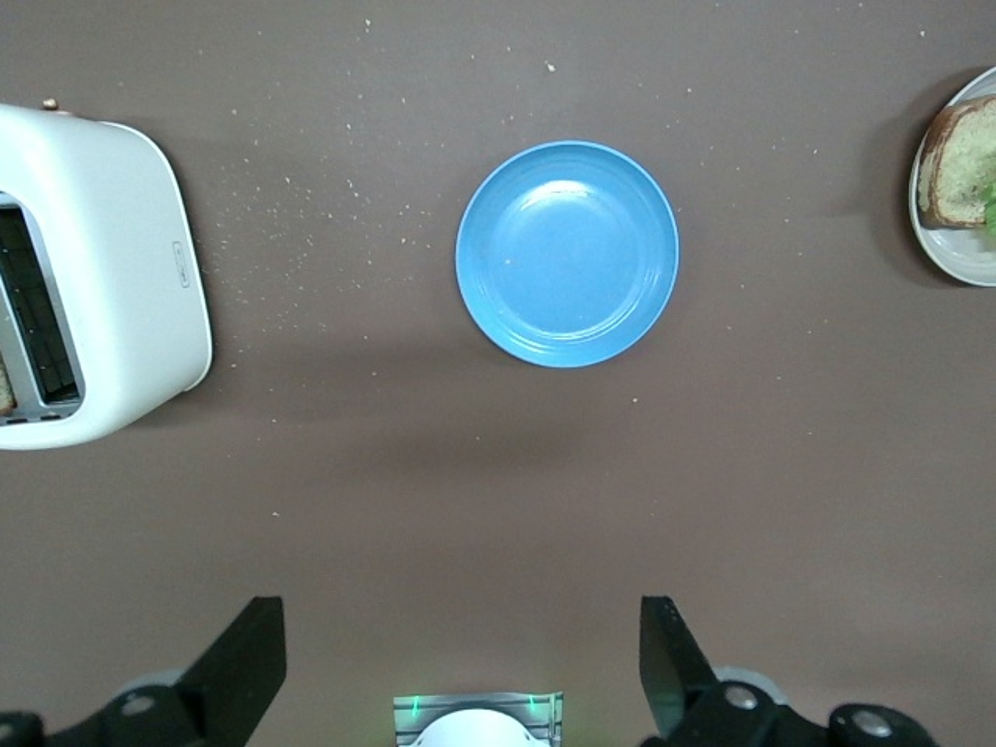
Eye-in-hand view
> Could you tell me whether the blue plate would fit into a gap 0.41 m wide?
Yep
